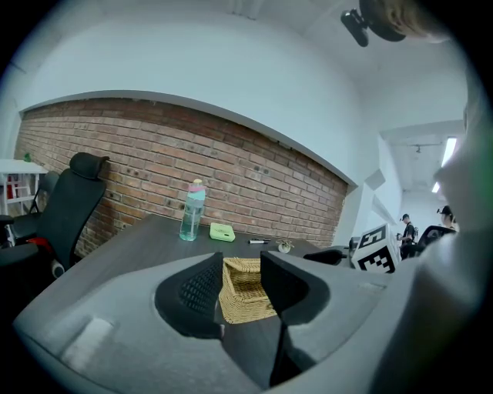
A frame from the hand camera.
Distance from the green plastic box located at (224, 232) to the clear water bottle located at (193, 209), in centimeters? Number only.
22.5
